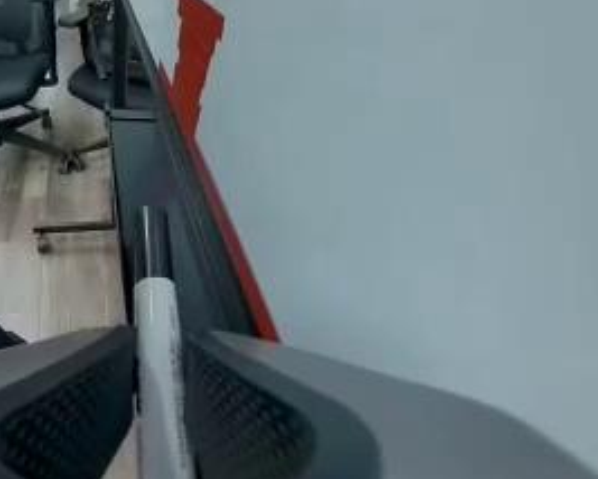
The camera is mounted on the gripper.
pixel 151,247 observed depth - 11.3 cm
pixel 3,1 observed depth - 85.3 cm
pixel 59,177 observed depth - 158.8 cm
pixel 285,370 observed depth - 9.1 cm
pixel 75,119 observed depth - 189.1 cm
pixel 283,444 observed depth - 8.1 cm
